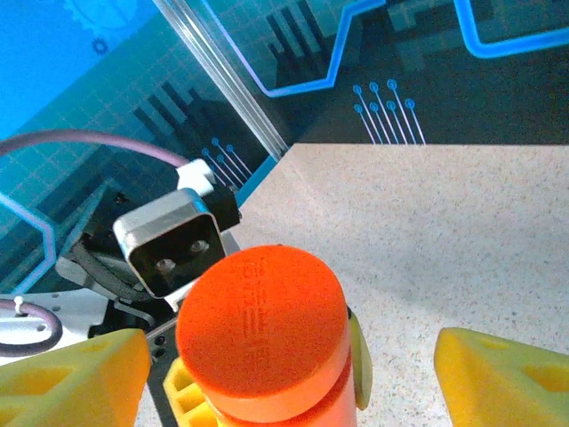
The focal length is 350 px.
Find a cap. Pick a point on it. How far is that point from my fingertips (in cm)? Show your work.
Where the fingertips would meet: at (291, 346), depth: about 9.3 cm
Cap: at (260, 330), depth: about 9.1 cm
Forward = object depth - fingertip depth = 9.1 - 9.3 = -0.2 cm
Right of the fingertips: about -0.8 cm
Down from the fingertips: about -0.5 cm
Distance = sqrt(forward^2 + right^2 + down^2) = sqrt((-0.2)^2 + (-0.8)^2 + (-0.5)^2) = 1.0 cm
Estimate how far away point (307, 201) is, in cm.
69.9
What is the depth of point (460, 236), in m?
0.455
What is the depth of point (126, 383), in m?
0.082
